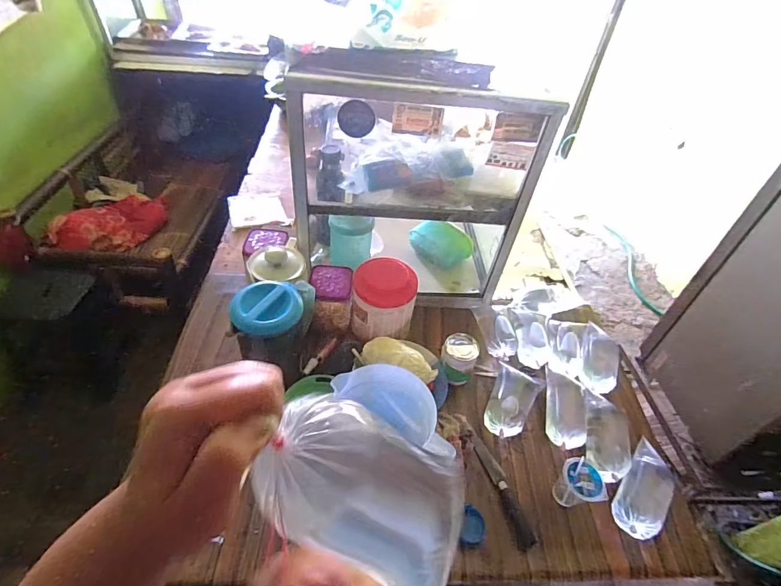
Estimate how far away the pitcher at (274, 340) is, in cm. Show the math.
Edge pixels: (286, 282), (287, 387)
Physical size ≈ 20.7 cm
Apparent size = √((287 − 286)² + (387 − 282)²) = 105 px
Focal length ≈ 410 px
Distance from the camera = focal length × physical size ÷ apparent size = 410 × 20.7 ÷ 105 = 80.8 cm
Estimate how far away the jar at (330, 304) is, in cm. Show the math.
Edge pixels: (331, 265), (328, 332)
Physical size ≈ 15.6 cm
Apparent size = √((331 − 328)² + (332 − 265)²) = 67 px
Distance from the camera = focal length × physical size ÷ apparent size = 410 × 15.6 ÷ 67 = 95.5 cm
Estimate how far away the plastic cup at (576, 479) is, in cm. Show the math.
Edge pixels: (552, 491), (607, 491)
Physical size ≈ 10.3 cm
Apparent size = 607 − 552 = 55 px
Distance from the camera = focal length × physical size ÷ apparent size = 410 × 10.3 ÷ 55 = 76.8 cm
